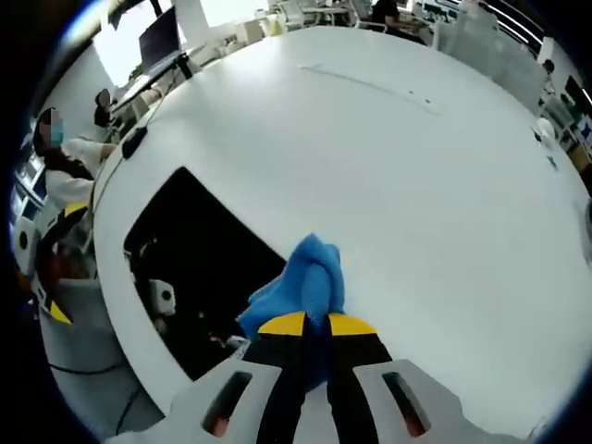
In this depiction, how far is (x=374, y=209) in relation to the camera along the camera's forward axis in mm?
169

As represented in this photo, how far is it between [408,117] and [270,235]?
0.784ft

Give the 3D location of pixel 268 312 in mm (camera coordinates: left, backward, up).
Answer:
(26, -119, -57)

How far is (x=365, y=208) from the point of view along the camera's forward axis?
0.17 metres

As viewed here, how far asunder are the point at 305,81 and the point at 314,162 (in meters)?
0.21

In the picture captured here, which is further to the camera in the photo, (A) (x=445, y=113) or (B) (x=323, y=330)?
(A) (x=445, y=113)

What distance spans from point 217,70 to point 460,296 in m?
0.73

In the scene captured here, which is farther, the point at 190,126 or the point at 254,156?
the point at 190,126

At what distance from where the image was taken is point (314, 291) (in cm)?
11.4

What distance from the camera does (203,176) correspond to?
0.21 metres

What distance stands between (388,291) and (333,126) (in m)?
0.20

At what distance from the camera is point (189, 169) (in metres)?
0.23

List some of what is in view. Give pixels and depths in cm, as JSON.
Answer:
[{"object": "blue cloth", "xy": [301, 282], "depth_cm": 12.1}]

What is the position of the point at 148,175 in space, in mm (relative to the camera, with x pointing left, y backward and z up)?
(273, -245, 87)

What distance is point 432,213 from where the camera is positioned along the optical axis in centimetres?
16.1

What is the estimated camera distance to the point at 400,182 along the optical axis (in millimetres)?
177

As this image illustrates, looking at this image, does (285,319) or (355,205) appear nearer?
(285,319)

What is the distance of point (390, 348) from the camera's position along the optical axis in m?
0.12
